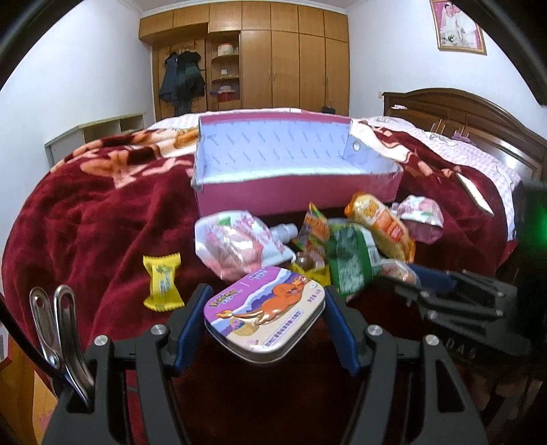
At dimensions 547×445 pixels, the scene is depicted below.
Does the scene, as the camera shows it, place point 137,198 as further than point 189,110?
No

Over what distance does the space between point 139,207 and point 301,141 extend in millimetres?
284

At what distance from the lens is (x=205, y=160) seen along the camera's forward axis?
330mm

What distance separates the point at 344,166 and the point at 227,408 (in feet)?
1.26

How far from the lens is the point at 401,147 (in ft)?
1.73

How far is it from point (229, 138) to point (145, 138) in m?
0.29

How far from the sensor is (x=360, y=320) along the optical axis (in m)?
0.08

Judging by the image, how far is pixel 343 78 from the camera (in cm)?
227.5

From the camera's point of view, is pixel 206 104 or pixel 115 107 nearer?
pixel 115 107

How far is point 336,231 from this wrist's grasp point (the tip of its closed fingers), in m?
0.07

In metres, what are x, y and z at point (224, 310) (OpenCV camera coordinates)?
(-0.019, 0.036, 0.093)

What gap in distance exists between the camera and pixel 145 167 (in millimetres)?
367

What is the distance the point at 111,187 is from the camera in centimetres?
28.9

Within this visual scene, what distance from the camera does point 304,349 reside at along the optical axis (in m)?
0.12

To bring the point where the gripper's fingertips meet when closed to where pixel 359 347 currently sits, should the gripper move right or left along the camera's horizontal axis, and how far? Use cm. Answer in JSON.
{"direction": "right", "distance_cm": 3.7}

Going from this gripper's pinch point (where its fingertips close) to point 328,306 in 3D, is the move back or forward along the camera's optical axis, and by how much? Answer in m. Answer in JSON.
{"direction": "back", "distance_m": 0.032}

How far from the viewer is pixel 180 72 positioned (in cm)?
221.0

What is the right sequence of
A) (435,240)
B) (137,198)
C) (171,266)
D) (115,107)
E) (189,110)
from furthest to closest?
(189,110) > (115,107) > (137,198) > (435,240) > (171,266)

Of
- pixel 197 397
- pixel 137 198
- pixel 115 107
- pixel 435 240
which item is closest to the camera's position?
pixel 197 397

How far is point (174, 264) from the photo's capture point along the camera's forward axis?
0.16m

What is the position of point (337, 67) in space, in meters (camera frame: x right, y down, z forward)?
(1.051, -2.400, 2.174)

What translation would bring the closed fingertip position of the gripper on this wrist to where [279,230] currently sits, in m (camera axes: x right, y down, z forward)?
(0.015, -0.039, 0.074)

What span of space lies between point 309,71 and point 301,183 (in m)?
3.03

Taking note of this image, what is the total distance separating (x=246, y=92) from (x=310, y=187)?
2810mm

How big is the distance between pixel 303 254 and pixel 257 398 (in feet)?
0.45

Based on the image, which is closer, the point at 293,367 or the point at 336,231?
the point at 293,367

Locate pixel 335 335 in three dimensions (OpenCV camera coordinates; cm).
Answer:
(3.4, 4.8, 8.8)
